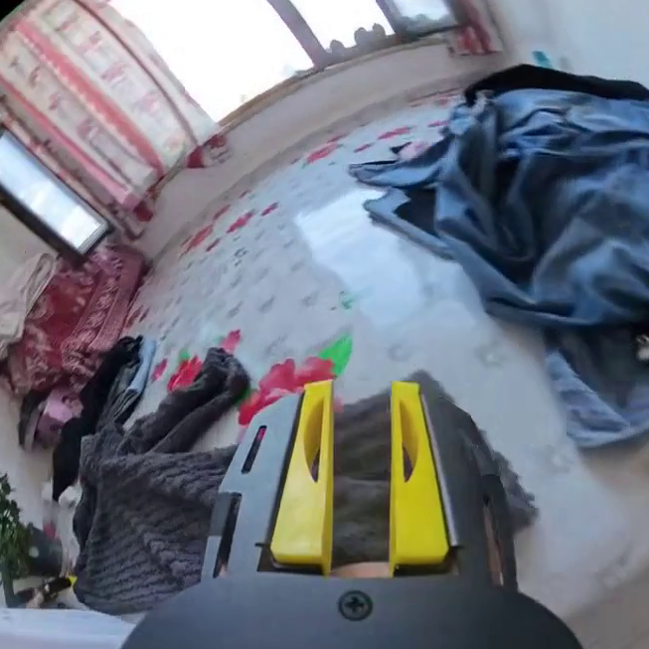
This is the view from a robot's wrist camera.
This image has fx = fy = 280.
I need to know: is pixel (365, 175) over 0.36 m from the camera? yes
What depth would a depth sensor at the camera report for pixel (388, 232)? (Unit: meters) roughly 0.544 m
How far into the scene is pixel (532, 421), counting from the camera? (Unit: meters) roughly 0.218 m
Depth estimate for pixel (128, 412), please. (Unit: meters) roughly 0.692 m
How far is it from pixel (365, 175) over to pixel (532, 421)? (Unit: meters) roughly 0.746 m
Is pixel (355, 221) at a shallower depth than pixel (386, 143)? yes
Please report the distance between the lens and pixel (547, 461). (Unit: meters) roughly 0.187 m
